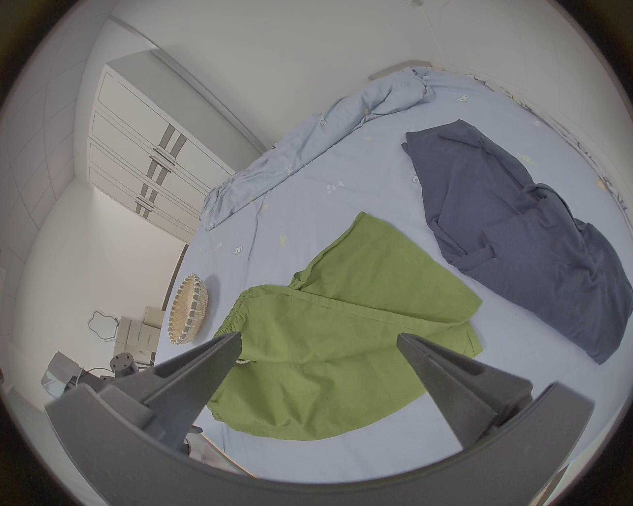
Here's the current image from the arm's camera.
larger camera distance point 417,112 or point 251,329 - point 417,112
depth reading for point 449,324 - 16.1 cm
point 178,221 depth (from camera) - 167.1 cm
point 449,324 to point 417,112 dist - 62.5 cm
